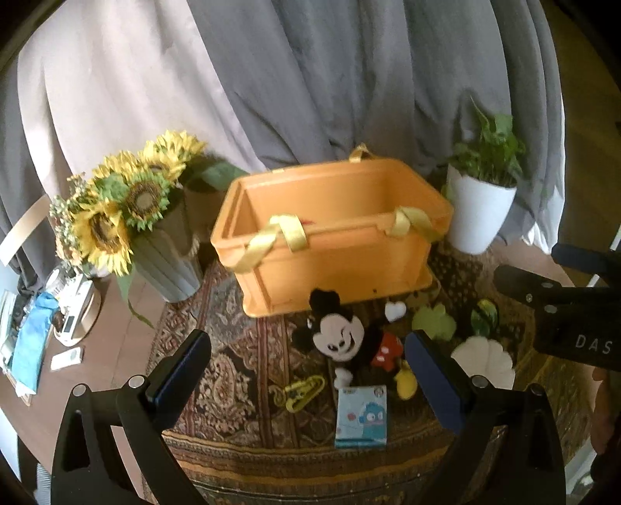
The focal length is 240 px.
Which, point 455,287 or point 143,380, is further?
point 455,287

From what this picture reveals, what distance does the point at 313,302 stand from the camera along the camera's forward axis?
279 millimetres

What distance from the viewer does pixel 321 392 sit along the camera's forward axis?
0.254m

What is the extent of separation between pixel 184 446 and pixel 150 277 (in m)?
0.255

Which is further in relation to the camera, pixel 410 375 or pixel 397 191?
pixel 397 191

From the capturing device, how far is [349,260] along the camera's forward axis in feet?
0.964

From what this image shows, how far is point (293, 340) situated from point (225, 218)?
0.177 metres

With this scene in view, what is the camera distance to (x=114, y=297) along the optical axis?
410 millimetres

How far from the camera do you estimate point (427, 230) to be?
243 mm

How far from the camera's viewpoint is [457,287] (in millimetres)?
336

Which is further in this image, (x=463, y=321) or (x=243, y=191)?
(x=243, y=191)

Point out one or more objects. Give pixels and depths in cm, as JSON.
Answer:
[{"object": "dark green striped ball", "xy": [483, 316], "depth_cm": 23.3}, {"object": "white pot", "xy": [479, 213], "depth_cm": 31.8}, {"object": "light blue box", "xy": [361, 415], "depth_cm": 20.3}, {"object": "grey ribbed vase", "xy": [167, 264], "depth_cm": 31.7}, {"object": "yellow clip", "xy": [299, 388], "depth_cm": 24.4}]

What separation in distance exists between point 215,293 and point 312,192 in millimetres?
240

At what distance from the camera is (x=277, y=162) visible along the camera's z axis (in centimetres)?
48.2

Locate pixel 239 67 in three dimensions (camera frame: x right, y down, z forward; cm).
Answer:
(-11.2, -32.0, 27.9)

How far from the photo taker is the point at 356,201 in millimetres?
415

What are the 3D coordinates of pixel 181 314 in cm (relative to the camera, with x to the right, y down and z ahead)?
(-21.4, 8.7, 36.0)

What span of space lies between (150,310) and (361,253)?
38.6cm
